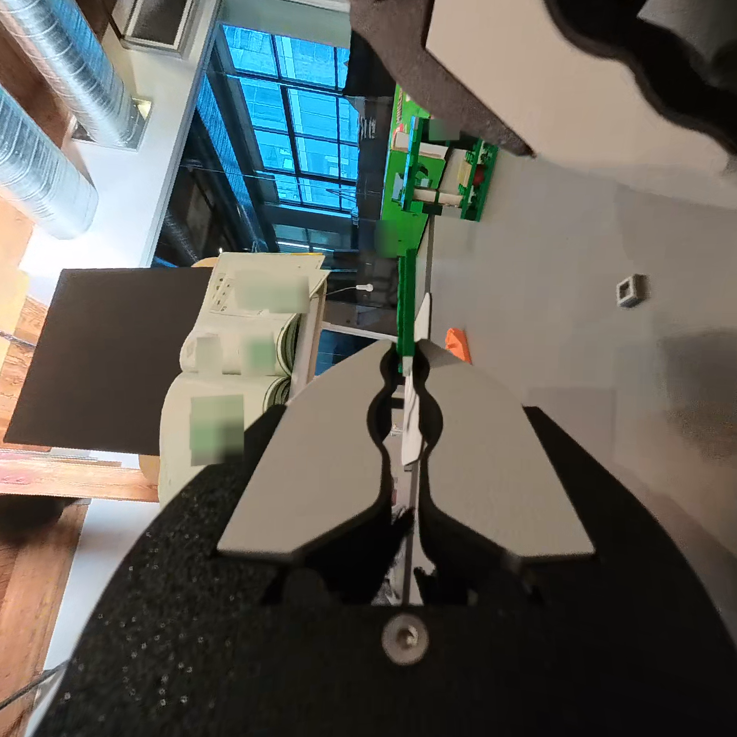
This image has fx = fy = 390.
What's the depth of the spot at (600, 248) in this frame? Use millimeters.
roughly 138 mm

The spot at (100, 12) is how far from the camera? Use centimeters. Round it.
roughly 334 cm

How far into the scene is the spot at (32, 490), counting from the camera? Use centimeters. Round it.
roughly 249 cm

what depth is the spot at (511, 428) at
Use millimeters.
roughly 86 mm

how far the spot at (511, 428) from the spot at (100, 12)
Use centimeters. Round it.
roughly 486 cm

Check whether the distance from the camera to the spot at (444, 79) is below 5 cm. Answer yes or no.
no

